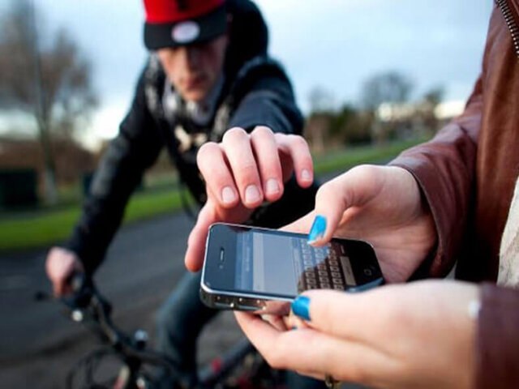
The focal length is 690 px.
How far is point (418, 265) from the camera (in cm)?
42.4
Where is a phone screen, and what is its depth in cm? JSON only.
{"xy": [289, 264], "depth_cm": 41.9}
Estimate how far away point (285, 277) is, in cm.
40.5
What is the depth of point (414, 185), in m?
0.423
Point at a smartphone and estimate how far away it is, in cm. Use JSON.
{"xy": [280, 268], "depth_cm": 41.4}
